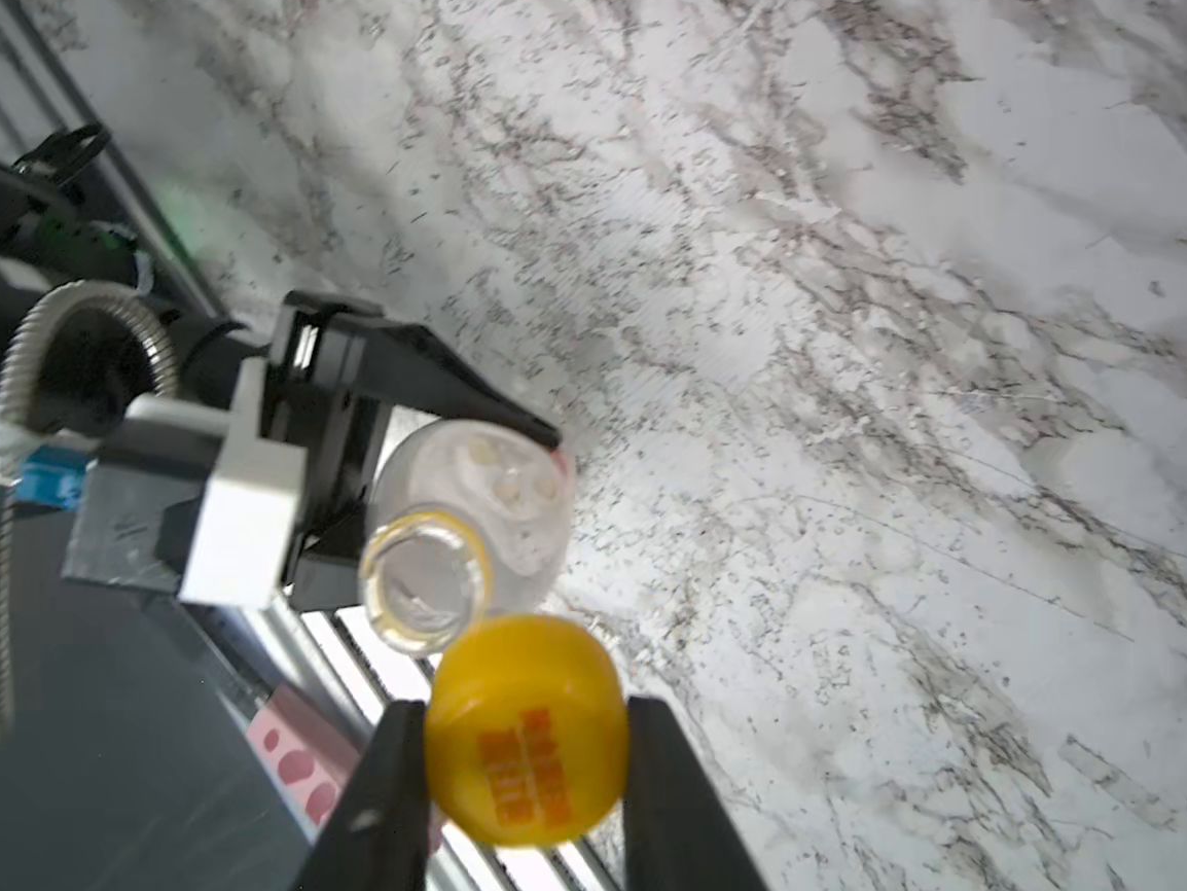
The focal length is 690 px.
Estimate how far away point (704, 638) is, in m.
0.380
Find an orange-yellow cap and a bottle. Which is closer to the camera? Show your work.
Orange-yellow cap: at (529, 713), depth ≈ 8.6 cm
Bottle: at (474, 490), depth ≈ 20.3 cm
Compare the depths: 8.6 < 20.3
Closer: orange-yellow cap
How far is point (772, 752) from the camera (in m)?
0.371
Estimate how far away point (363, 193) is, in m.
0.424
